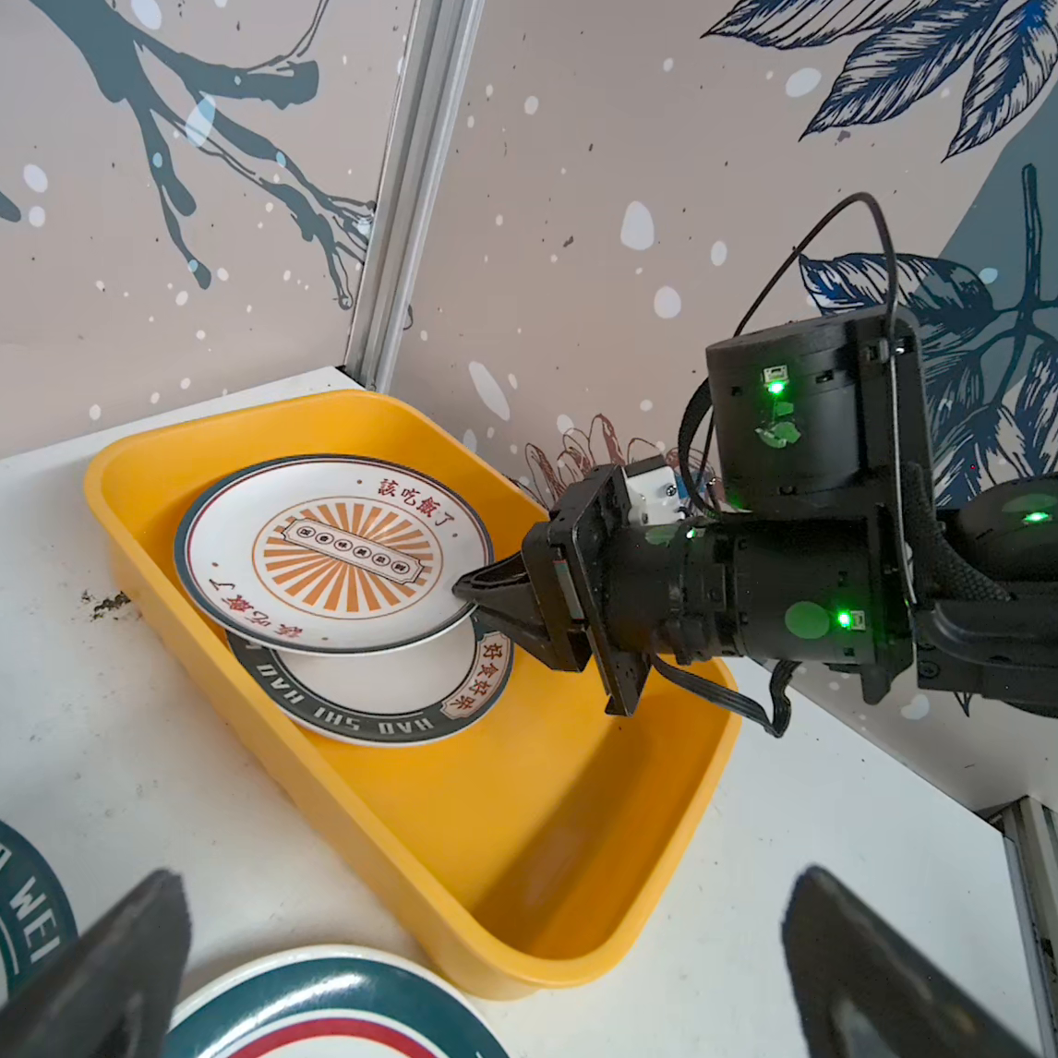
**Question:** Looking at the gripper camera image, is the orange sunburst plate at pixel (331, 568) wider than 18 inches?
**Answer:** No.

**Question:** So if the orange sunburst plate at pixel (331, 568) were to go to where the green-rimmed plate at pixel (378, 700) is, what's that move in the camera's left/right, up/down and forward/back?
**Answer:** Right: 1.2 inches, then down: 2.8 inches, then back: 0.6 inches.

